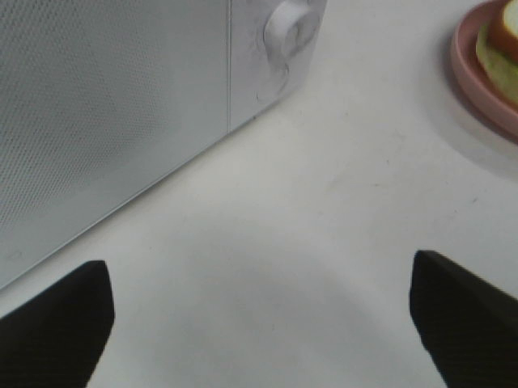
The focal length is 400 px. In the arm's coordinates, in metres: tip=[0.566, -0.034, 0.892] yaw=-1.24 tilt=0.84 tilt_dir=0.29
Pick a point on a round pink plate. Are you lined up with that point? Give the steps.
Round pink plate: pixel (498, 109)
Going straight down, the gripper lands at: (241, 339)
Gap right in the picture ~ 0.216 m
Gap up in the picture ~ 0.184 m
Picture right, in the arm's axes = (cos(yaw), sin(yaw)) = (cos(-1.24), sin(-1.24)) = (0.325, -0.946)
Picture up, in the arm's axes = (-sin(yaw), cos(yaw)) = (0.946, 0.325)
Move = gap right * picture right + gap up * picture up = 0.216 * (0.325, -0.946) + 0.184 * (0.946, 0.325) = (0.244, -0.145) m
New position = tip + move = (0.566, -0.034) + (0.244, -0.145) = (0.810, -0.179) m
Distance to move = sqrt(0.244**2 + (-0.145)**2) = 0.284 m
Lined up (within 0.02 m)? 0.284 >= 0.02, so no
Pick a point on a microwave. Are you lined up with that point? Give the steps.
Microwave: pixel (119, 88)
Going straight down, the gripper lands at: (241, 339)
Gap right in the picture ~ -0.069 m
Gap up in the picture ~ 0.107 m
Picture right, in the arm's axes = (cos(yaw), sin(yaw)) = (cos(-1.24), sin(-1.24)) = (0.325, -0.946)
Picture up, in the arm's axes = (-sin(yaw), cos(yaw)) = (0.946, 0.325)
Move = gap right * picture right + gap up * picture up = -0.069 * (0.325, -0.946) + 0.107 * (0.946, 0.325) = (0.079, 0.100) m
New position = tip + move = (0.566, -0.034) + (0.079, 0.100) = (0.645, 0.066) m
Distance to move = sqrt(0.079**2 + 0.100**2) = 0.127 m
Lined up (within 0.02 m)? 0.127 >= 0.02, so no
